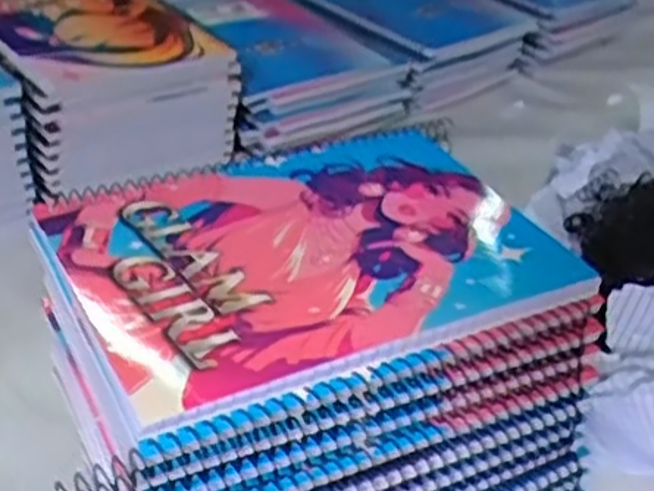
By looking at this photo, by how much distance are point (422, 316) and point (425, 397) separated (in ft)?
0.101

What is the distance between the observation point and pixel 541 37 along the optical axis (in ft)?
3.083

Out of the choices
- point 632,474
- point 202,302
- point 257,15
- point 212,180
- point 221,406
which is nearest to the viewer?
point 221,406

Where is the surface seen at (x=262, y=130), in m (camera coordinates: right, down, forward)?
(-0.053, -0.094, 0.739)

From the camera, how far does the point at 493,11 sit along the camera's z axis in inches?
39.15

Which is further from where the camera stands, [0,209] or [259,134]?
[259,134]

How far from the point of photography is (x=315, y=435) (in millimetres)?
324

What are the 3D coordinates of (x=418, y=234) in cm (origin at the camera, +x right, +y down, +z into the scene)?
(3.9, -0.5, 38.7)

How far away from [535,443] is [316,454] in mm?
107

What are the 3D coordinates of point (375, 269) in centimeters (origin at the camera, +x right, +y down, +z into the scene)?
(2.0, 1.0, 36.4)

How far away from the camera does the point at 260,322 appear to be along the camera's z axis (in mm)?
334

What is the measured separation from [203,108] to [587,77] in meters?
0.483

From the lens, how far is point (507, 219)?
399 mm

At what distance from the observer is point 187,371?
0.309m

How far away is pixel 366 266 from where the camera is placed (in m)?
0.367

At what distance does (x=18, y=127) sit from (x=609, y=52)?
0.670m

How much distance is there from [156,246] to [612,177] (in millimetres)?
363

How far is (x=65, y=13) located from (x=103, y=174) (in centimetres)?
14.1

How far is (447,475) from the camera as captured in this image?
0.361 meters

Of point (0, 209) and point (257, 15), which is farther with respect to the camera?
point (257, 15)

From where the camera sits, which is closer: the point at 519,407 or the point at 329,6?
the point at 519,407

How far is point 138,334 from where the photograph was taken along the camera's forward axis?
0.325 metres

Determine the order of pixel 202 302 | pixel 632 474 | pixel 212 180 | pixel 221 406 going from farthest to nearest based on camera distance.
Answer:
pixel 632 474 → pixel 212 180 → pixel 202 302 → pixel 221 406
